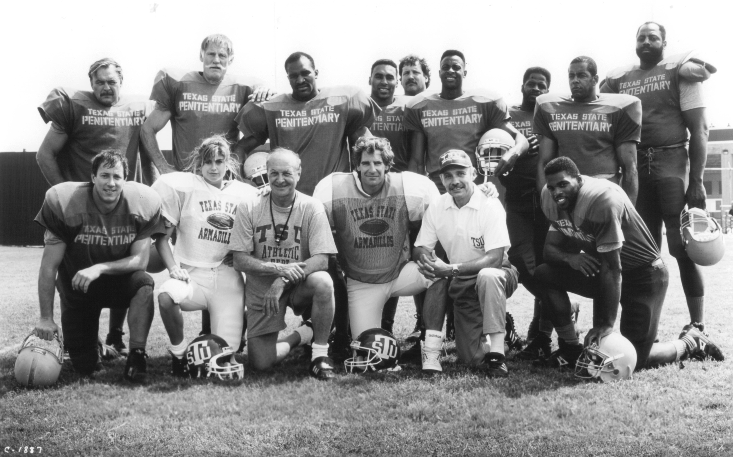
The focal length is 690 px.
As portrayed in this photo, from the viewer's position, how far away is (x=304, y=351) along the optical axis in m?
5.94

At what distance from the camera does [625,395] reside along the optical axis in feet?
14.3

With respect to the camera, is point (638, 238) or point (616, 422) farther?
point (638, 238)

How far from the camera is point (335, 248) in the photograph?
17.7 ft

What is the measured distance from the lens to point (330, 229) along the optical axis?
5664mm

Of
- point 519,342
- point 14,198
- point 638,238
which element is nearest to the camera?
point 638,238

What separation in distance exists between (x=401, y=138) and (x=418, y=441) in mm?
3793

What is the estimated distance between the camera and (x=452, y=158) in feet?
17.7

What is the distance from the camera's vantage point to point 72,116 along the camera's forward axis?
608 cm

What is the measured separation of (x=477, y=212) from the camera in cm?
543

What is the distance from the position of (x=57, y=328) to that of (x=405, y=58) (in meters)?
4.44

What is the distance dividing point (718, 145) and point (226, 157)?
3369 cm

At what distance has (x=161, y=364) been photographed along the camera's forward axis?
559 centimetres

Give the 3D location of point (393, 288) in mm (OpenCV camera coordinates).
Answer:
(227, 497, 5723)

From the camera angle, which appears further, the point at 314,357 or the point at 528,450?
the point at 314,357

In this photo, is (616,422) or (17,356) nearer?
(616,422)

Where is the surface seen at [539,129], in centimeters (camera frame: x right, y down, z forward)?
(153, -88, 611)

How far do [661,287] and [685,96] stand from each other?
1.94 meters

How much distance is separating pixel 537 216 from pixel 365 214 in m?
1.82

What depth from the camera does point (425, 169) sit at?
21.4ft

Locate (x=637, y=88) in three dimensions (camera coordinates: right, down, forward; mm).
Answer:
(2472, -1278, 6289)

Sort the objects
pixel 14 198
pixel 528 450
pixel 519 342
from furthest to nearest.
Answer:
pixel 14 198, pixel 519 342, pixel 528 450

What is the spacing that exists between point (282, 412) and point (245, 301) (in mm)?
1645
